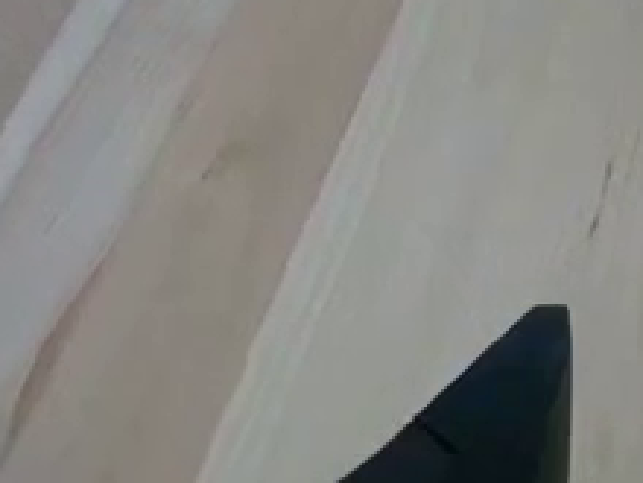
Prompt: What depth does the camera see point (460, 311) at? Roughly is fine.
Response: approx. 25 cm

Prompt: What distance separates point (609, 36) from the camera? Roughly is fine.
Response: approx. 26 cm

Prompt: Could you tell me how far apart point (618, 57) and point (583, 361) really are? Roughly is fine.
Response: approx. 9 cm

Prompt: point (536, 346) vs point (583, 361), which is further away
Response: point (583, 361)

